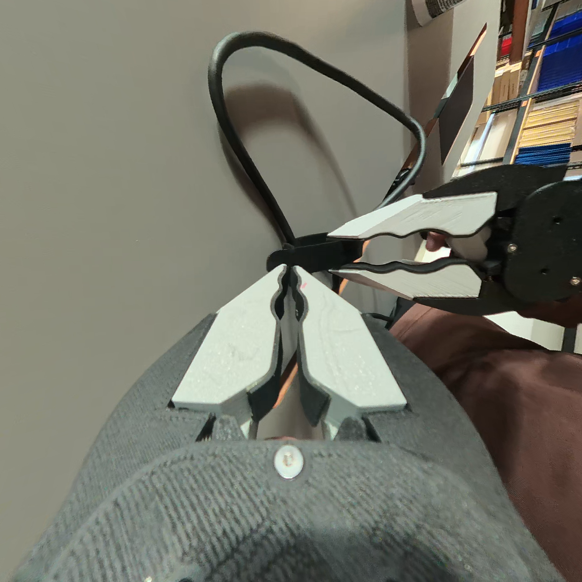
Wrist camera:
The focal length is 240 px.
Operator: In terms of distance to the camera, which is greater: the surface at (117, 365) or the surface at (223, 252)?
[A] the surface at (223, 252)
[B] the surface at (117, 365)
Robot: A
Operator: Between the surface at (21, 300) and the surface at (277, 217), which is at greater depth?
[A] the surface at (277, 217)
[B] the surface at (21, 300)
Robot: A
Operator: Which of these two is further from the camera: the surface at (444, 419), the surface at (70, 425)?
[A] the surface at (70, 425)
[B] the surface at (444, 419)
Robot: A
